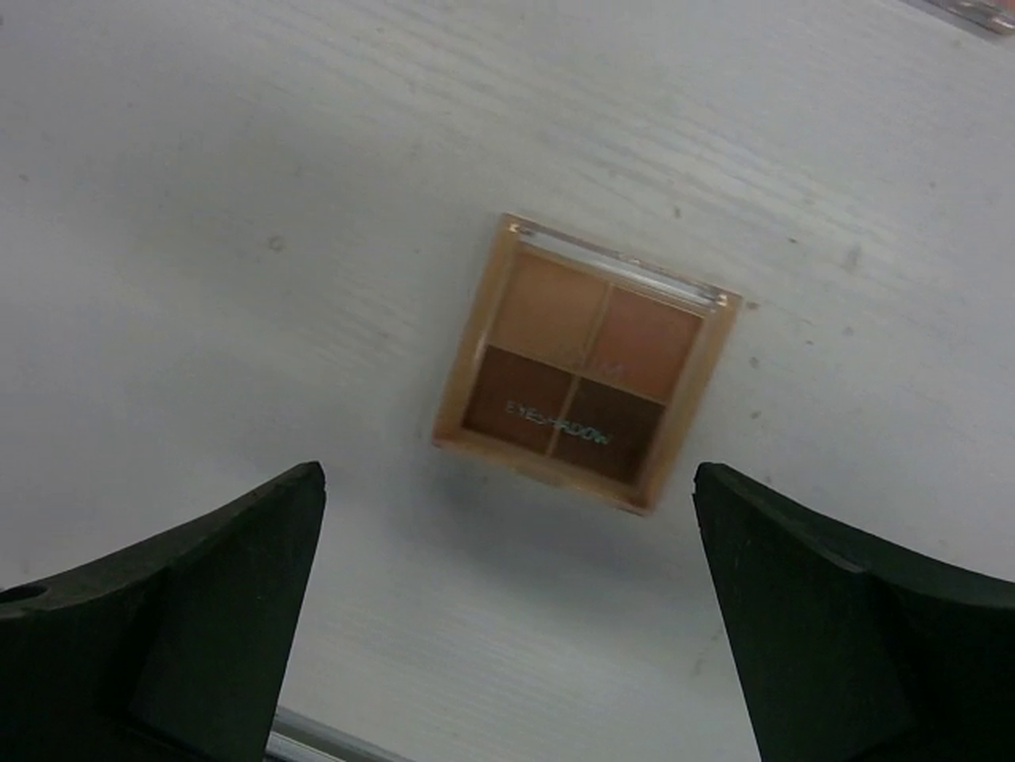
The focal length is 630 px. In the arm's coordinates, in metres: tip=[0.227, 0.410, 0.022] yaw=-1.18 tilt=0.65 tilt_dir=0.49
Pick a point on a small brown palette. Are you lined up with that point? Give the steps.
Small brown palette: pixel (584, 362)
Spot straight below the gripper: (516, 446)
Offset right in the picture ≈ 0.020 m
Offset up in the picture ≈ 0.024 m
Picture right, in the arm's axes = (cos(yaw), sin(yaw)) = (cos(-1.18), sin(-1.18)) = (0.381, -0.925)
Picture up, in the arm's axes = (-sin(yaw), cos(yaw)) = (0.925, 0.381)
Move = offset right × picture right + offset up × picture up = 0.020 × (0.381, -0.925) + 0.024 × (0.925, 0.381) = (0.030, -0.009) m
Target = tip + move = (0.227, 0.410) + (0.030, -0.009) = (0.257, 0.401) m
Length of the move = √(0.030² + (-0.009)²) = 0.031 m
Lined up (within 0.02 m)? 0.031 ≥ 0.02, so no
